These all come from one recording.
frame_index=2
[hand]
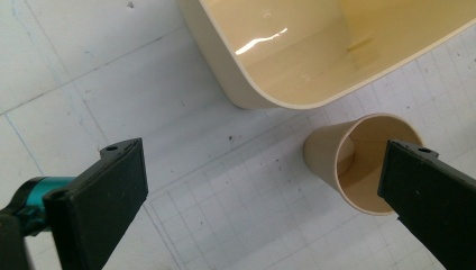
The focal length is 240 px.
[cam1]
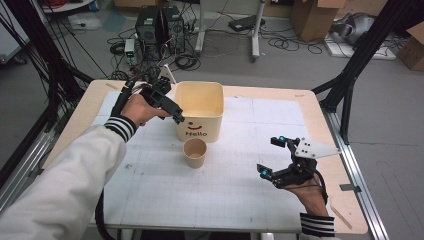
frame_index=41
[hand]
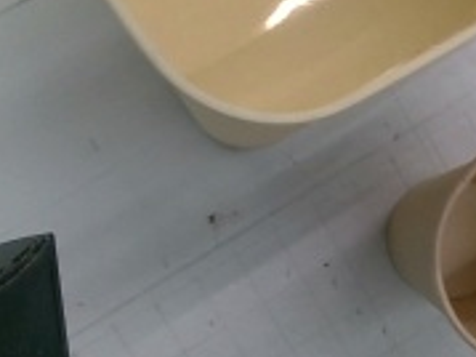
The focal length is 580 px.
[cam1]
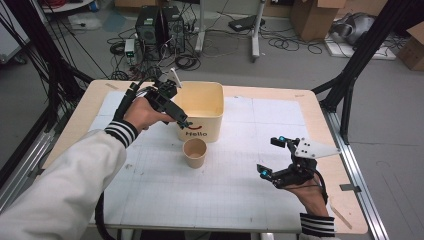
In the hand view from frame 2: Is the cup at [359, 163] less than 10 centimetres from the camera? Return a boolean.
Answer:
False
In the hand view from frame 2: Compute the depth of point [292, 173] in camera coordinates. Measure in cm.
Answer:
24.9 centimetres.
